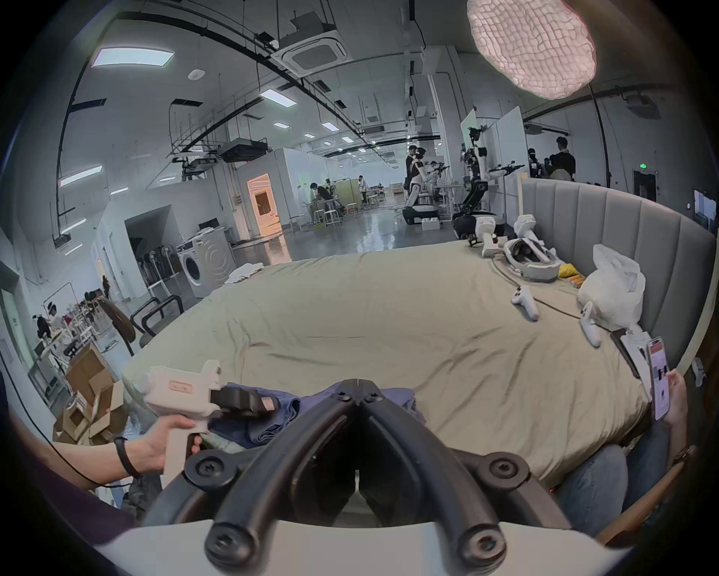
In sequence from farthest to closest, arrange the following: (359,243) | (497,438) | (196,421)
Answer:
1. (359,243)
2. (497,438)
3. (196,421)

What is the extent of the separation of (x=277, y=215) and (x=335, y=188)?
2.278 meters

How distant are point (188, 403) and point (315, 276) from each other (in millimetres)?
844

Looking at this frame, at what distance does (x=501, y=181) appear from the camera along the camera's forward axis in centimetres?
273.5

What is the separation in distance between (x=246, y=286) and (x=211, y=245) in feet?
6.170

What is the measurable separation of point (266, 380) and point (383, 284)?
53.2 centimetres

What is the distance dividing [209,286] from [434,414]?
294.8 centimetres

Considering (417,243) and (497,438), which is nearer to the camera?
(497,438)

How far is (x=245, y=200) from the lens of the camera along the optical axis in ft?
22.219

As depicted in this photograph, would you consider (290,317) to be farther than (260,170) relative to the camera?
No

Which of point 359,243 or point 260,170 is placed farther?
point 260,170

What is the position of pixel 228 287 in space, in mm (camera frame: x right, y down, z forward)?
(-821, -5, 1176)

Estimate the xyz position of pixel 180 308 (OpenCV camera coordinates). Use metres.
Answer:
(-1.139, 0.131, 1.036)

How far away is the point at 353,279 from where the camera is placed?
0.903 meters

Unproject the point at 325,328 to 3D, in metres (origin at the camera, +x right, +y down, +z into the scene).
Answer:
(-0.100, 0.119, 0.612)

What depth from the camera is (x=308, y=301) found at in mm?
794

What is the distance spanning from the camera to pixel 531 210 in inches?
32.70

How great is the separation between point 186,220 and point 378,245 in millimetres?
6597

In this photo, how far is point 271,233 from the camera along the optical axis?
702.0cm

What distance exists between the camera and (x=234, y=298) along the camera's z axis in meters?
0.972

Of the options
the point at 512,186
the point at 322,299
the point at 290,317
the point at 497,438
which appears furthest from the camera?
the point at 512,186

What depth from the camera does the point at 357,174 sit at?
21.901 feet

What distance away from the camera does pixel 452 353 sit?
0.431 m
